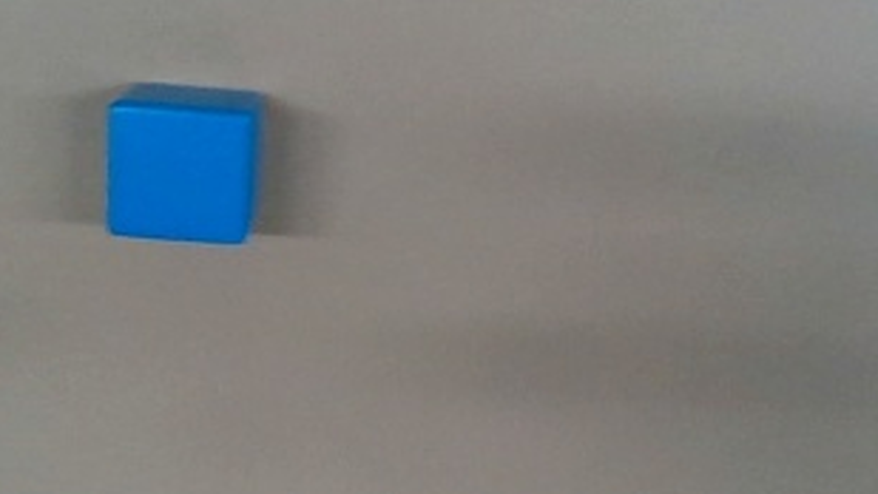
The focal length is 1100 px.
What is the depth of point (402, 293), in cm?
46.3
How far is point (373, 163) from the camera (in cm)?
44.4
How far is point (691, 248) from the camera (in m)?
0.460
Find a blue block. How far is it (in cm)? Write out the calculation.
Pixel: (180, 143)
Endpoints: (108, 158), (256, 169)
Apparent size = √((256 - 108)² + (169 - 158)²) = 148 px
Physical size ≈ 5.3 cm
Depth = focal length × physical size / apparent size = 1100 × 5.3 / 148 = 39.4 cm
